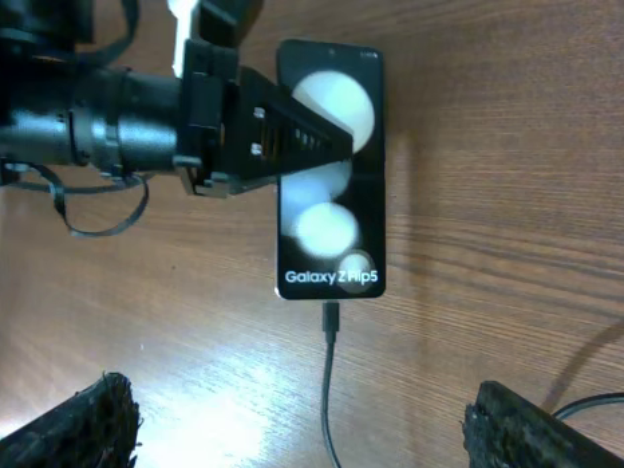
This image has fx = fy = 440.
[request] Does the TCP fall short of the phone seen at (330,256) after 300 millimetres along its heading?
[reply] nope
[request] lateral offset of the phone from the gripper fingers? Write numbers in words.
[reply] right by thirteen millimetres
